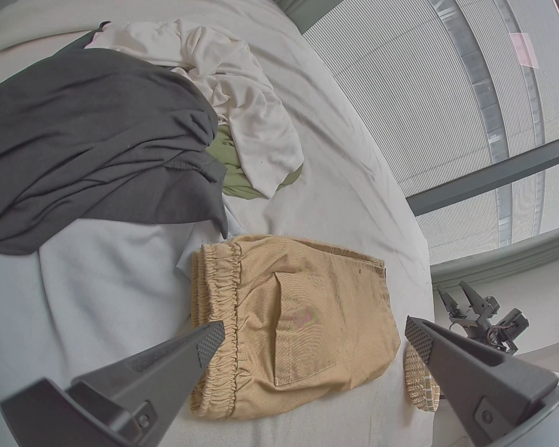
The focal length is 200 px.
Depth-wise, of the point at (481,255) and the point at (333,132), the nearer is the point at (333,132).
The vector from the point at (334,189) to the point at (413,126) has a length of 978 millimetres.
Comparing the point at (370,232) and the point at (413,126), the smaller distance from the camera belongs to the point at (370,232).
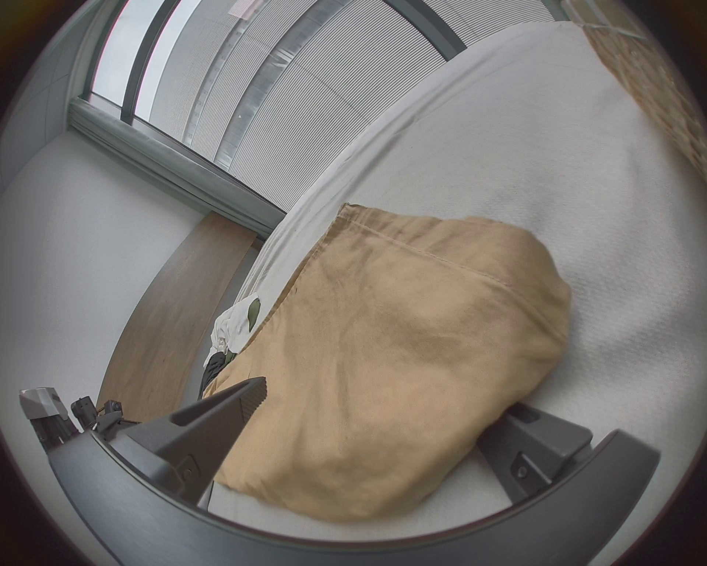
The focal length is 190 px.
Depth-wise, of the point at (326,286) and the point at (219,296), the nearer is the point at (326,286).
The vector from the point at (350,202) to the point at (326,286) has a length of 145 millimetres.
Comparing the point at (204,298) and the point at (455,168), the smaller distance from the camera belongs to the point at (455,168).
